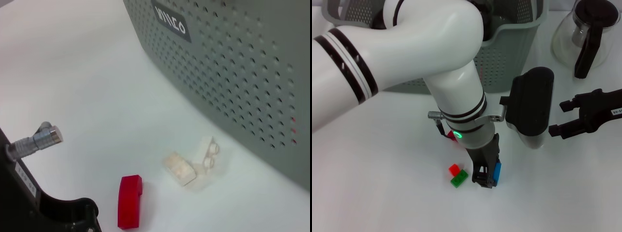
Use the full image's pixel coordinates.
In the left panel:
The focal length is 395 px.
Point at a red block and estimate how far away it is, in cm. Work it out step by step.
Pixel: (129, 202)
Edge pixels: (127, 229), (131, 175)
Span in pixels = sqrt((131 - 127)^2 + (229 - 175)^2) = 54 px
Physical span: about 4.7 cm
Depth = focal length * physical span / span in pixels = 395 * 4.7 / 54 = 34.4 cm
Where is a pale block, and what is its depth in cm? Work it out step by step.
Pixel: (180, 168)
Edge pixels: (172, 175), (188, 161)
Span in pixels = sqrt((188 - 172)^2 + (175 - 161)^2) = 21 px
Physical span: about 1.7 cm
Depth = focal length * physical span / span in pixels = 395 * 1.7 / 21 = 32.0 cm
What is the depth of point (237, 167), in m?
0.329
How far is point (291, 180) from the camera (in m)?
0.307
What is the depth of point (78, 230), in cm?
22.3
